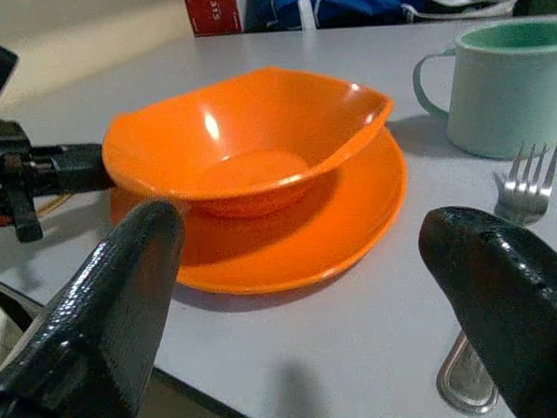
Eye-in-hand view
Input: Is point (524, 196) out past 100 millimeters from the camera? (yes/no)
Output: Yes.
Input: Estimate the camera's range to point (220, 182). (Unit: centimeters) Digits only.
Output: 28.8
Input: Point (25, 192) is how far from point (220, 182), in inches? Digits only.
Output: 4.9
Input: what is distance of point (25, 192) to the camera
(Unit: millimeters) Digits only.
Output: 220
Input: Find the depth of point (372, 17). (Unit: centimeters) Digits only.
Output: 73.2
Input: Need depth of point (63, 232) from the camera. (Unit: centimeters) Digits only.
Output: 27.1
